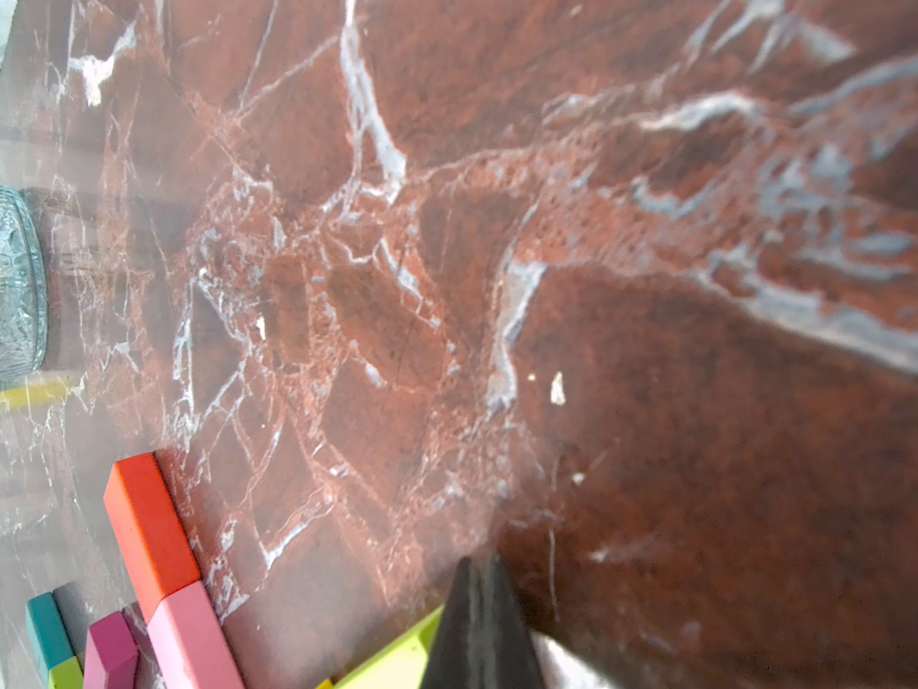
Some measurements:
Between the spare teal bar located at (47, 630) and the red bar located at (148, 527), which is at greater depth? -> The more distant is the spare teal bar.
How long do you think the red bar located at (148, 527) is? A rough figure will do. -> Around 6 cm long.
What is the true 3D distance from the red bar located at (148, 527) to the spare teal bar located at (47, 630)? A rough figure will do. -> Roughly 27 cm.
